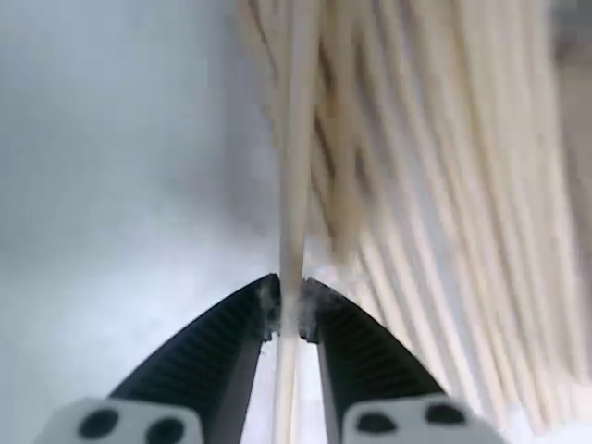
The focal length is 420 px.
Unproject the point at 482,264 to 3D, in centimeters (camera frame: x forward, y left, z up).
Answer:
(14.2, -6.0, -1.4)

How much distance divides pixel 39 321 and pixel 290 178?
0.311 ft

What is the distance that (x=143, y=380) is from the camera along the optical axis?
0.086 metres

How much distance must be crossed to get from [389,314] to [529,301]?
0.163ft

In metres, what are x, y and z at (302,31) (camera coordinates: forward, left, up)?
(0.112, 0.001, 0.051)

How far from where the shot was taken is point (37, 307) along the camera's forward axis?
0.135 m

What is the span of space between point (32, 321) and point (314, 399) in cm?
9.6

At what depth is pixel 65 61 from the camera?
0.372 feet

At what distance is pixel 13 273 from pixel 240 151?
0.081 meters

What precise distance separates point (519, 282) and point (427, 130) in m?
0.063

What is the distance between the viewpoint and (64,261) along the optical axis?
131mm

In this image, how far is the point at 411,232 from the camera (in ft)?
0.450

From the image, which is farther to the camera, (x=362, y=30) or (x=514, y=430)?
(x=514, y=430)

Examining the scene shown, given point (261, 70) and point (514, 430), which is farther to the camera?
point (514, 430)

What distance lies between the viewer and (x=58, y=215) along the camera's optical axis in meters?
0.126

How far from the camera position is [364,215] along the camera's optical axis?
134mm

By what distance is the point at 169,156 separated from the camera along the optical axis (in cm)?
12.4

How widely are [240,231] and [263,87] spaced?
4.4 centimetres

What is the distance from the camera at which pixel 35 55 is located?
112 millimetres

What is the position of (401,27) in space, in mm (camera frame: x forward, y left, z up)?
(119, -27, 55)
